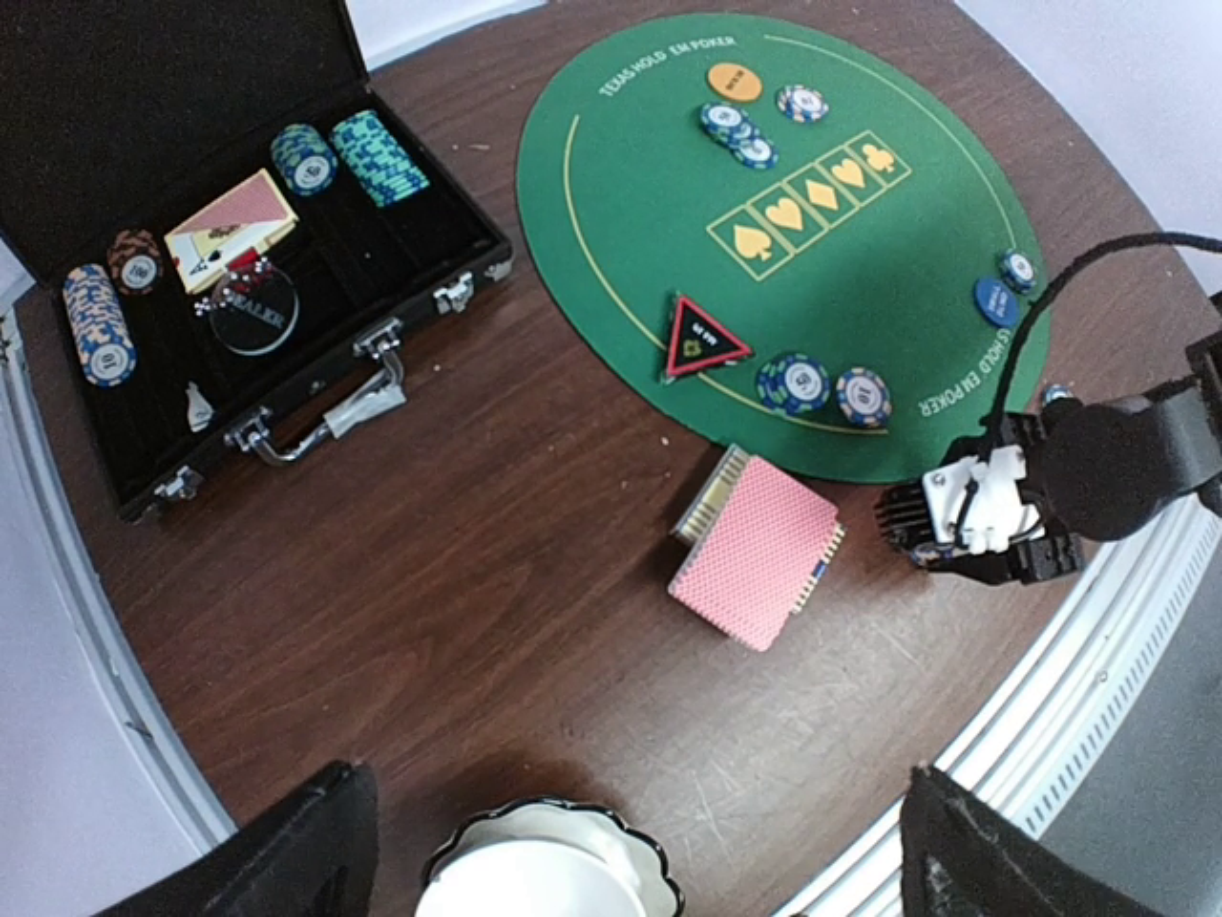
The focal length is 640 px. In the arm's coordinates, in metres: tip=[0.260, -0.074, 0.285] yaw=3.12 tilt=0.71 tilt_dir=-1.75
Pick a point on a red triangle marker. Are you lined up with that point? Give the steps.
Red triangle marker: at (701, 342)
Spot straight below the gripper: (570, 697)
Offset right in the picture ≈ 0.079 m
Offset up in the picture ≈ 0.223 m
Picture right, in the arm's axes = (cos(yaw), sin(yaw)) = (cos(3.12), sin(3.12)) = (-1.000, 0.022)
Picture up, in the arm's axes = (-sin(yaw), cos(yaw)) = (-0.022, -1.000)
Move = offset right × picture right + offset up × picture up = 0.079 × (-1.000, 0.022) + 0.223 × (-0.022, -1.000) = (-0.084, -0.221) m
Goal = tip + move = (0.260, -0.074) + (-0.084, -0.221) = (0.176, -0.295) m
Distance to move = √((-0.084)² + (-0.221)²) = 0.236 m
Lined up (within 0.02 m)? 0.236 ≥ 0.02, so no
